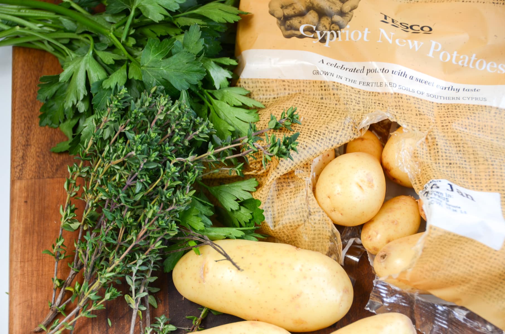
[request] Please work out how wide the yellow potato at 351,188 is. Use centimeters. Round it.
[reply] 4 cm.
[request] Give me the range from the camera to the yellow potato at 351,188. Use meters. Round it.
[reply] 0.37 m.
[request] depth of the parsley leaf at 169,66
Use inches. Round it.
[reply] 14 in.
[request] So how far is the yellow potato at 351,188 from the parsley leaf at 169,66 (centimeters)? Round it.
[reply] 14 cm.
